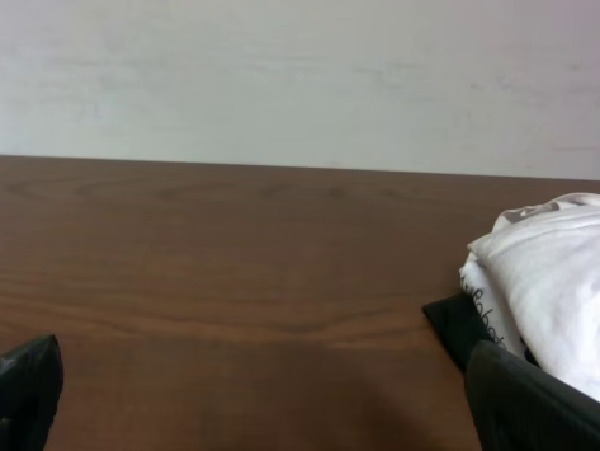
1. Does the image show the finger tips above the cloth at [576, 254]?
No
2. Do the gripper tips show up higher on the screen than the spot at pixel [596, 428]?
Yes
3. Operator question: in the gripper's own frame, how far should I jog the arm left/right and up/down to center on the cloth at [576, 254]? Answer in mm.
Right: 183 mm / down: 47 mm
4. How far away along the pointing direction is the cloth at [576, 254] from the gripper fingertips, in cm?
14.0 cm
